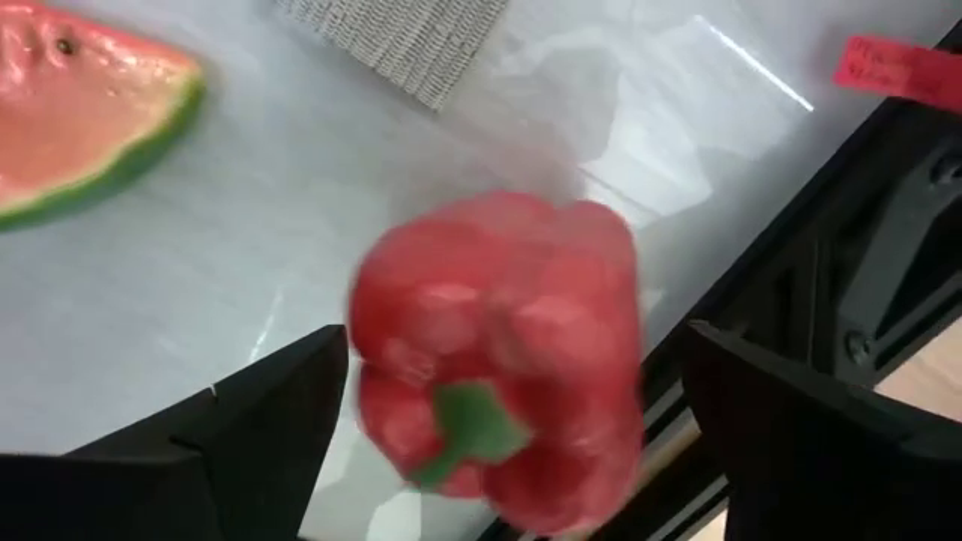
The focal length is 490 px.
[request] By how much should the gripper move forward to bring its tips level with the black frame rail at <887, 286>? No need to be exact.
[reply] 0.04 metres.
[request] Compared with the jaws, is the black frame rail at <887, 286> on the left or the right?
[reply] Right.
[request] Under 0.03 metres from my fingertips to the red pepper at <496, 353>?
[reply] Yep.
